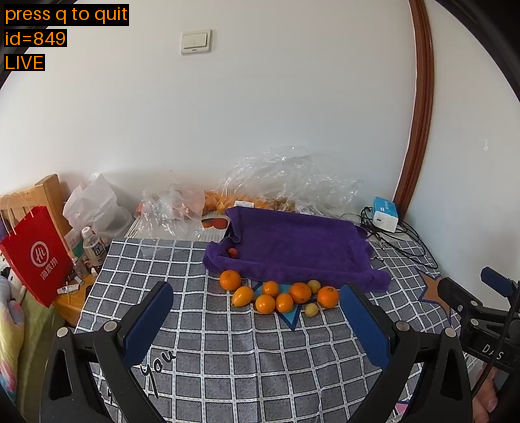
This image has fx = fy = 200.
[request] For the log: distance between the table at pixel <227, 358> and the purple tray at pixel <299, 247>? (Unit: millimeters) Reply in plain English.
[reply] 301 mm or so.
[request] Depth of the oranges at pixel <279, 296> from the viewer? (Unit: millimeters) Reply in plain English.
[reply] Somewhere near 328 mm.
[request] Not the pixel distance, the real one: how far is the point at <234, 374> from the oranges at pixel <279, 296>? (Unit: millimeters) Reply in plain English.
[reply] Approximately 153 mm.
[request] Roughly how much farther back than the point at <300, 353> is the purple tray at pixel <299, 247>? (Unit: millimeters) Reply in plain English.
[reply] It's 208 mm deeper.
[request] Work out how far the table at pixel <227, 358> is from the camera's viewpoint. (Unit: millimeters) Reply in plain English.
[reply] About 245 mm from the camera.
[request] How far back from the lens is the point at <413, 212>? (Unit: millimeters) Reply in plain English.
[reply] 620 mm from the camera.
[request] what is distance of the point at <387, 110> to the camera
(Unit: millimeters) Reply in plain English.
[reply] The camera is 506 mm from the point at <387, 110>.
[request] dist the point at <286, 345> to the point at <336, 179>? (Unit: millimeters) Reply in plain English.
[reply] I'd say 469 mm.
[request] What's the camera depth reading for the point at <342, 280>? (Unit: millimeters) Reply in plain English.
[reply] Somewhere near 363 mm.
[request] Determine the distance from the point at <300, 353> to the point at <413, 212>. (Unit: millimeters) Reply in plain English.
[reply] Approximately 711 mm.
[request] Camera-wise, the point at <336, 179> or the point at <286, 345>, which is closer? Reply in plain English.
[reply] The point at <286, 345>, it seems.
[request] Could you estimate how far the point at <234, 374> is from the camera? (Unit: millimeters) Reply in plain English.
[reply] Approximately 224 mm.
